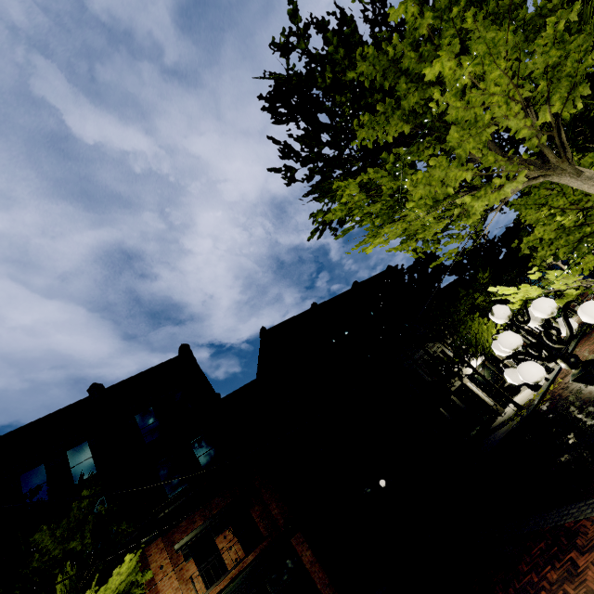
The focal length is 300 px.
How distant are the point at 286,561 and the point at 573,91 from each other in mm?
17395

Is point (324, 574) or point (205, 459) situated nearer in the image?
point (324, 574)

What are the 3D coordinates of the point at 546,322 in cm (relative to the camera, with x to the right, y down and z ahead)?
(328, 34, 390)

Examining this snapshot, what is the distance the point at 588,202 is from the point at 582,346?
19.4 meters

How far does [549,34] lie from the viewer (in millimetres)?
3559

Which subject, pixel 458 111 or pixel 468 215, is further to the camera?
pixel 468 215

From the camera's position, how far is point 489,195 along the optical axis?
426 centimetres

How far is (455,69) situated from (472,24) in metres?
0.46

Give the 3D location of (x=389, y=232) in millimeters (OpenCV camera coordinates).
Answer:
(1877, -1311, 6035)

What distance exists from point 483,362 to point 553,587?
1444cm

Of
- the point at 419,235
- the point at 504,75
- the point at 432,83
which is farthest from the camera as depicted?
the point at 419,235

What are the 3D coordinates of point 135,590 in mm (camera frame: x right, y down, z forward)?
(-5490, 10014, 10125)

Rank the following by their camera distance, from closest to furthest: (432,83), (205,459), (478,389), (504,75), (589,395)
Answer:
(504,75)
(432,83)
(589,395)
(205,459)
(478,389)

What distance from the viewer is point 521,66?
369cm

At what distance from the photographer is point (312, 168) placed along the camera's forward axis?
22.0 feet

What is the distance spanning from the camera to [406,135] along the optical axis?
231 inches

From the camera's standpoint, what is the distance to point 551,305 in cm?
337

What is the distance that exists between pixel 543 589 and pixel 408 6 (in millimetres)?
10248

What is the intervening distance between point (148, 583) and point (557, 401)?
19.4 metres

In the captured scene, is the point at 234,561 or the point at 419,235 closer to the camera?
the point at 419,235

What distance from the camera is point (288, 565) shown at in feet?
42.4

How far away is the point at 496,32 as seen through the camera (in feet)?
11.8

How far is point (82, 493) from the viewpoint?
9.91 metres
